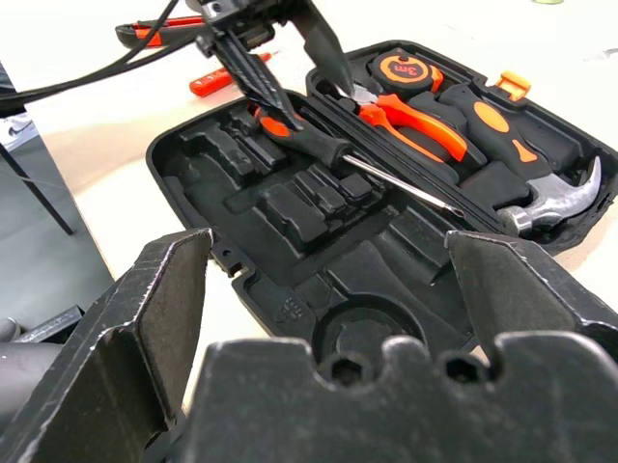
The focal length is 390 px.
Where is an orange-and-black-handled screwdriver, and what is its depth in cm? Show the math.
Position in the image: (331, 149)
Opposite edges: (256, 113), (463, 217)
Size in pixels = √((463 − 256)² + (217 − 113)²) = 232 px
True size ≈ 17.3 cm
Distance from the camera = focal length × true size / size in pixels = 390 × 17.3 / 232 = 29.1 cm
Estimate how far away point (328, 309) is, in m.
0.21
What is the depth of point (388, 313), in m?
0.21
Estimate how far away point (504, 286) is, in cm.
7.6
